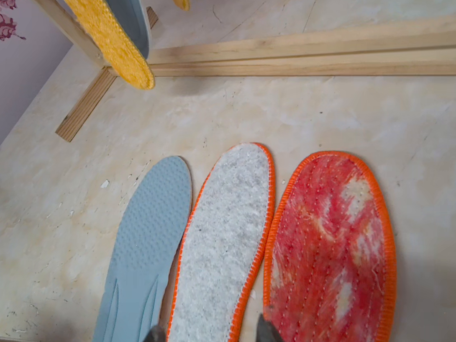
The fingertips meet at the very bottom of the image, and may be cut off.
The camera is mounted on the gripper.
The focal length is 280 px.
the loose red insole at [326, 250] offset from gripper (L/R) = right by 7.3 centimetres
fingers to the loose red insole at [326, 250] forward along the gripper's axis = 7.9 centimetres
